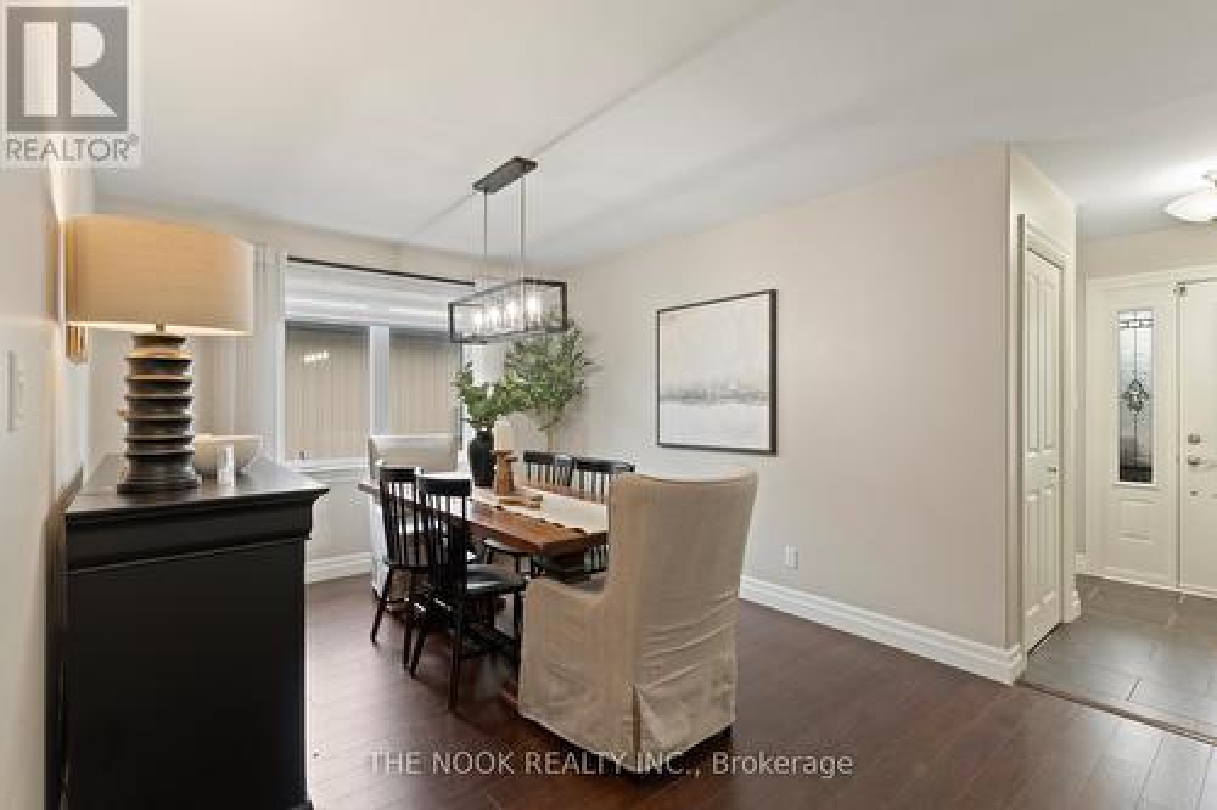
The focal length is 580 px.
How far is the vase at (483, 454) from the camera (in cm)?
358.6
